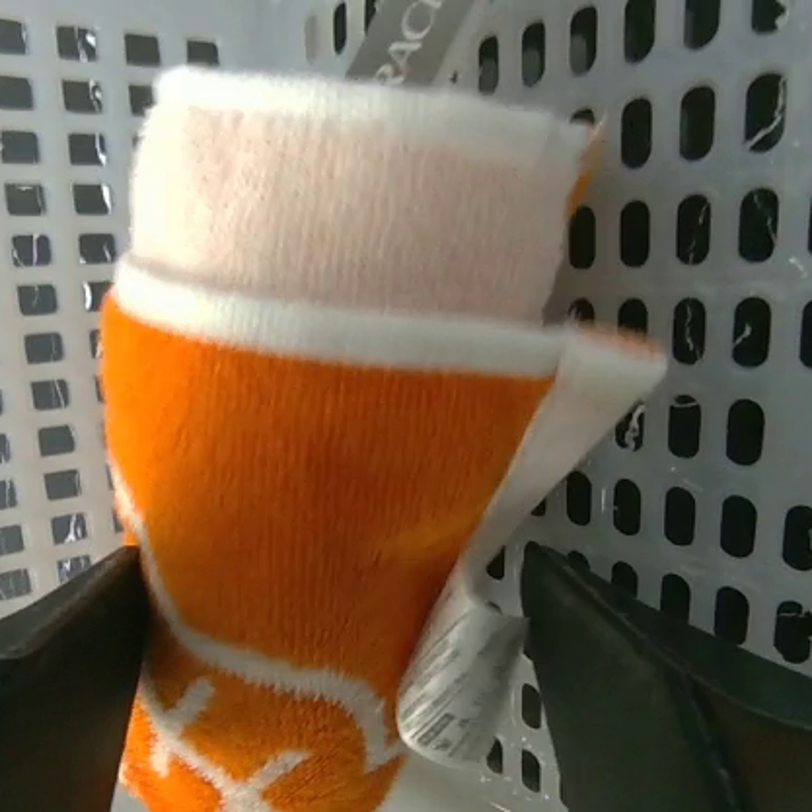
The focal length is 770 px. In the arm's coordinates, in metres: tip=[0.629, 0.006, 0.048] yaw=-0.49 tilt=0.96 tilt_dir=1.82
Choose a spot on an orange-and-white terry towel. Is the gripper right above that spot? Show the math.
Orange-and-white terry towel: at (333, 365)
Going straight down, the gripper lands at: (335, 559)
Error right in the image ≈ 0.031 m
Error up in the image ≈ 0.042 m
Image right, in the arm's axes = (cos(yaw), sin(yaw)) = (cos(-0.49), sin(-0.49)) = (0.882, -0.471)
Image up, in the arm's axes = (-sin(yaw), cos(yaw)) = (0.471, 0.882)
Move = error right × image right + error up × image up = 0.031 × (0.882, -0.471) + 0.042 × (0.471, 0.882) = (0.047, 0.022) m
Goal = tip + move = (0.629, 0.006) + (0.047, 0.022) = (0.676, 0.028) m
Distance to move = √(0.047² + 0.022²) = 0.052 m
Lined up (within 0.02 m)? 0.052 ≥ 0.02, so no
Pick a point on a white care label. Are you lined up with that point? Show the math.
White care label: at (456, 686)
Going straight down, the gripper lands at: (335, 559)
Error right in the image ≈ 0.037 m
Error up in the image ≈ -0.010 m
Image right, in the arm's axes = (cos(yaw), sin(yaw)) = (cos(-0.49), sin(-0.49)) = (0.882, -0.471)
Image up, in the arm's axes = (-sin(yaw), cos(yaw)) = (0.471, 0.882)
Move = error right × image right + error up × image up = 0.037 × (0.882, -0.471) + (-0.010) × (0.471, 0.882) = (0.028, -0.026) m
Goal = tip + move = (0.629, 0.006) + (0.028, -0.026) = (0.657, -0.020) m
Distance to move = √(0.028² + (-0.026)²) = 0.038 m
Lined up (within 0.02 m)? 0.038 ≥ 0.02, so no
